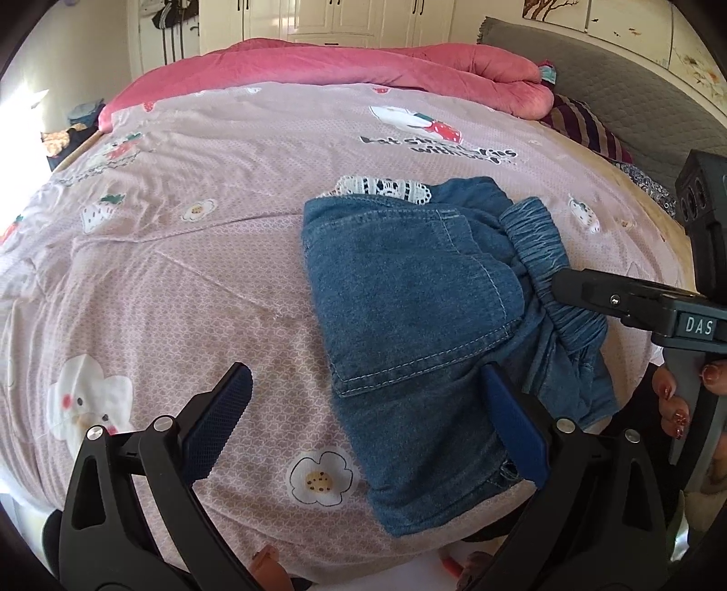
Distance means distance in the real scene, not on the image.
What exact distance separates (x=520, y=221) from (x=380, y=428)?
0.438 ft

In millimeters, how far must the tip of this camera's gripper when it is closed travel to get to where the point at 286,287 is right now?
71

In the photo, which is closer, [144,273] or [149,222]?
[144,273]

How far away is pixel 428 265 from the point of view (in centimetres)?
12.3

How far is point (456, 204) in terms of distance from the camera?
201 millimetres

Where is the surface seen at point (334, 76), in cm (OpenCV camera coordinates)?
(-7.0, -52.6, 53.9)

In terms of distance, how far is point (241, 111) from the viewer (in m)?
0.394

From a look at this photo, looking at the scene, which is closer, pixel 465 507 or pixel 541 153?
pixel 465 507

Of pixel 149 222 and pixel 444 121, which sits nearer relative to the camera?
pixel 149 222

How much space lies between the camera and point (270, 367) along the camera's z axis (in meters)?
0.136

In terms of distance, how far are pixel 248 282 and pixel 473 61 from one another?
1.188 metres

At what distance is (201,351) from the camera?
136 millimetres

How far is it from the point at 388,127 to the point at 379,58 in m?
0.398

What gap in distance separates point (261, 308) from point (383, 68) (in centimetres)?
71.3

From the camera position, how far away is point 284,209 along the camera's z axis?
0.227 metres

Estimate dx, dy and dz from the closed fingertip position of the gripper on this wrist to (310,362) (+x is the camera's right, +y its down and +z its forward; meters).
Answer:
(-0.027, 0.002, 0.008)

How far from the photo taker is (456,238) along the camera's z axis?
0.139 metres

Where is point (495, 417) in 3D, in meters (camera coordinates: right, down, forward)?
(0.048, 0.046, 0.086)

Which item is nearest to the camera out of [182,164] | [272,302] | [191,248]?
[272,302]

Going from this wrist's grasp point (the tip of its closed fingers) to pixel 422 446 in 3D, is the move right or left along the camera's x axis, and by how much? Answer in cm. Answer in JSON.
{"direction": "right", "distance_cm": 2.2}

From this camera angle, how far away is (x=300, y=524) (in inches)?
3.77

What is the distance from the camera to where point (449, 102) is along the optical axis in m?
0.521

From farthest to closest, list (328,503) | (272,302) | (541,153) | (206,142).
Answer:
(541,153)
(206,142)
(272,302)
(328,503)

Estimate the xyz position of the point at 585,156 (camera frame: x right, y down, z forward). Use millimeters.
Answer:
(677, -408, 577)

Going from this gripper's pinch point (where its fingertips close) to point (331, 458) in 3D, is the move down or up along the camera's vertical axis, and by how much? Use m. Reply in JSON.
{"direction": "down", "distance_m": 0.044}

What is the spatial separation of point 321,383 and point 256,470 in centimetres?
5.6

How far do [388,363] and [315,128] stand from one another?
0.362 m
